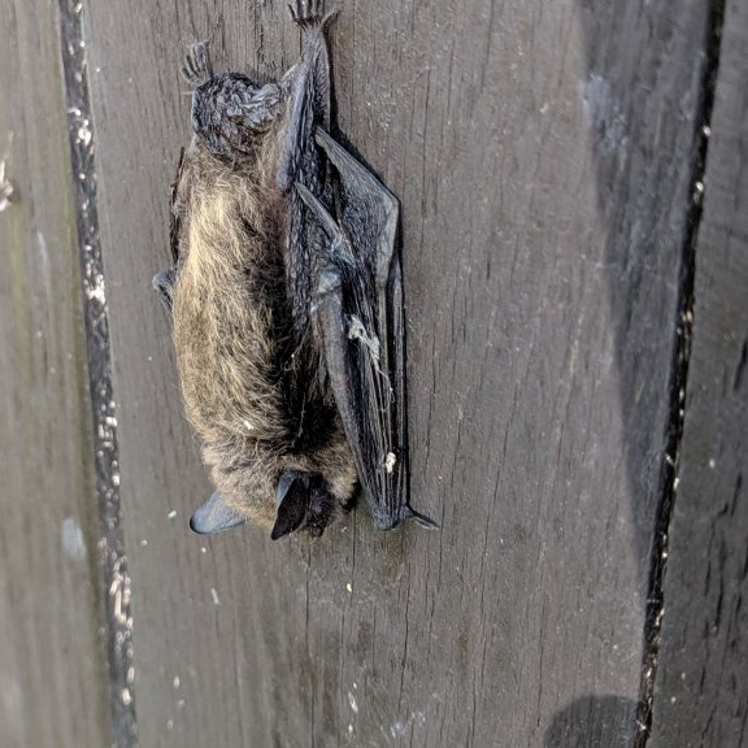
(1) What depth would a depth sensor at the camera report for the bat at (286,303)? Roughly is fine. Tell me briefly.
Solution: 143mm.
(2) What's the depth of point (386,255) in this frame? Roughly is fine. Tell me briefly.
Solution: 125mm, roughly.
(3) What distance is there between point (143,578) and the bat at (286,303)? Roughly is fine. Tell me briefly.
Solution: I get 46mm.
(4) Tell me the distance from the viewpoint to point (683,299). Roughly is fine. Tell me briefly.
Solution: Roughly 104mm.
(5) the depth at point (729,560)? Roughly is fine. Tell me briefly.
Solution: Point (729,560) sits about 105mm away.
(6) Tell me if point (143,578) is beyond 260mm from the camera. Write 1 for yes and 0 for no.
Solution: 0
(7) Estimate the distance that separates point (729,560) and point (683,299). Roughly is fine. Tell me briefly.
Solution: Approximately 23mm.
